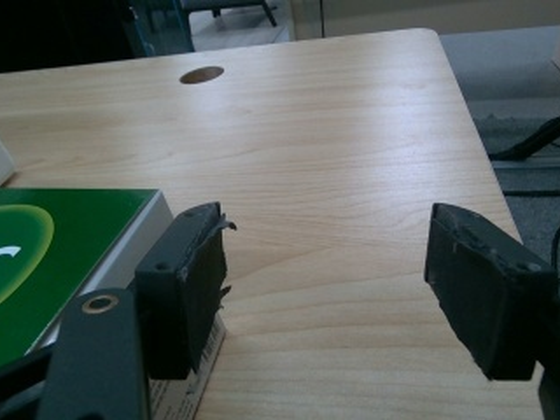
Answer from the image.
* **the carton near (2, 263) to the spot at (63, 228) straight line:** 1.5 centimetres
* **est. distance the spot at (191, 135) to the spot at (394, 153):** 15.8 centimetres
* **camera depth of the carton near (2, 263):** 9.5 centimetres
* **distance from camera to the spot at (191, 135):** 30.3 centimetres
